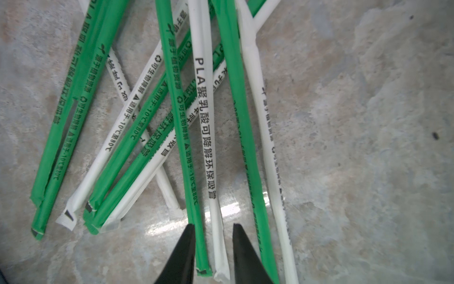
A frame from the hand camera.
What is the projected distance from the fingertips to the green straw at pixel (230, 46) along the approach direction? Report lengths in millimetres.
47mm.

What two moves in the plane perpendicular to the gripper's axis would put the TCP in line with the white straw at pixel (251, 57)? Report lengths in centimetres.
The gripper should go 2cm right and 9cm up.

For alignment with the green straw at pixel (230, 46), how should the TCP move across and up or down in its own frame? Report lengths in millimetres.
Shift 7mm right and 93mm up.

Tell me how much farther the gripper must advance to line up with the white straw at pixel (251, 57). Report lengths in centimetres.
5cm.

